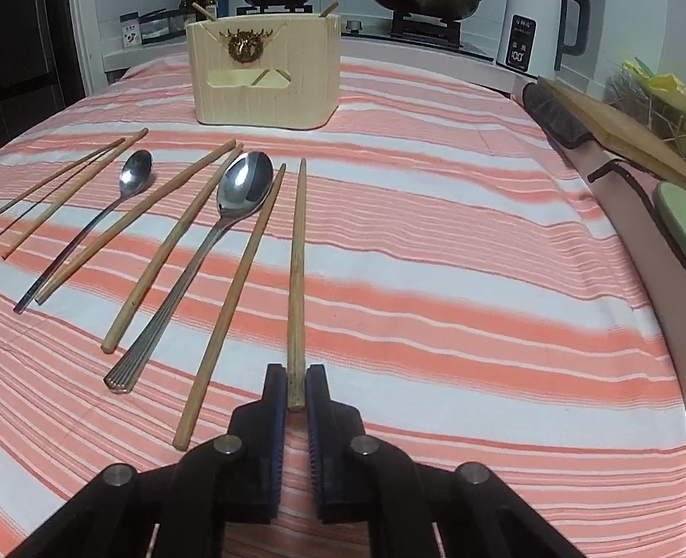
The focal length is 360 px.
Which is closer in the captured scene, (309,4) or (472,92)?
(472,92)

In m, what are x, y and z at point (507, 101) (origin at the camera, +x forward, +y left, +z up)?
(0.509, -0.290, 0.296)

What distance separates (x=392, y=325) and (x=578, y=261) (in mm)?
157

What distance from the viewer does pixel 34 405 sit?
0.113 meters

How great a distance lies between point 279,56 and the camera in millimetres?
291

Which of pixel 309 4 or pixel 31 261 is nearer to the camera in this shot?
pixel 31 261

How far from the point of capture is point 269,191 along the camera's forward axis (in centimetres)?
24.1

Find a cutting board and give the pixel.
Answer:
[631, 133]

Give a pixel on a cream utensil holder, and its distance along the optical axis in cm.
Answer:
(265, 72), 30.7 cm

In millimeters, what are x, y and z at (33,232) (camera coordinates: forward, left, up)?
(203, 242, 38)

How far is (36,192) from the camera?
0.245 meters

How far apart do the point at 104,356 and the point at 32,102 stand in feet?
3.763

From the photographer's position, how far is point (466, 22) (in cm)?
90.5

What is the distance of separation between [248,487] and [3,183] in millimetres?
448

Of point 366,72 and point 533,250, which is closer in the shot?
point 533,250

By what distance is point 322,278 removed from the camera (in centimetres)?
19.2

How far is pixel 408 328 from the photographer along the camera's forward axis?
172 mm

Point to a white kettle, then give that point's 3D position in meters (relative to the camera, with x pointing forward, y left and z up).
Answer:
(541, 23), at (0.463, -0.394, 0.467)

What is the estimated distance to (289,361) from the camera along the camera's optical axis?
15.1 centimetres

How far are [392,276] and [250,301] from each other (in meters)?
0.078
